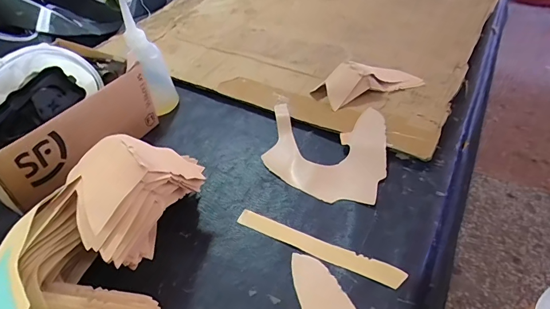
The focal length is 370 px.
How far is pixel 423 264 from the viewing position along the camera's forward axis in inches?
14.53

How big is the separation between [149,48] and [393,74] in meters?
0.355

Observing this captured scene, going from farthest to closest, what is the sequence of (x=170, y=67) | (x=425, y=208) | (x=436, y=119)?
(x=170, y=67), (x=436, y=119), (x=425, y=208)

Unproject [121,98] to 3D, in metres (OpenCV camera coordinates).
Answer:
(-0.196, -0.071, 0.472)

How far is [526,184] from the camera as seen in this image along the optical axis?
1409mm

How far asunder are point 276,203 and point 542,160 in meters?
1.507

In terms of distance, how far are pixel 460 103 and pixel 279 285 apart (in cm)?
36.3

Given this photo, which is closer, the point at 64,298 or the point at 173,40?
the point at 64,298

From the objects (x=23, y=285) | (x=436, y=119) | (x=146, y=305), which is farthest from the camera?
(x=436, y=119)

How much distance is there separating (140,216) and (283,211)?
6.21 inches

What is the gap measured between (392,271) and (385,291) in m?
0.021

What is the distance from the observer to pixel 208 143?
1.668 feet

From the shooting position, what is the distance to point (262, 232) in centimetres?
39.8

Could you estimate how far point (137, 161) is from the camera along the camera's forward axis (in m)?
0.315

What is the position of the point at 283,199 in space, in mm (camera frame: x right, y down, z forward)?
(10, 52, 428)

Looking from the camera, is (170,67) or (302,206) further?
(170,67)

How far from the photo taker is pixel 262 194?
438 mm

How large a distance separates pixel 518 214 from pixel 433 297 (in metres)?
1.176

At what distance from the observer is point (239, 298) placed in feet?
1.137

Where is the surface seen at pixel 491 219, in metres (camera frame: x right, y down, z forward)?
(0.763, 0.229, 1.301)

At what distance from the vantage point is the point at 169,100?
56.0 cm

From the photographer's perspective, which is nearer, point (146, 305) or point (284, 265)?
point (146, 305)

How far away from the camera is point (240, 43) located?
654 millimetres
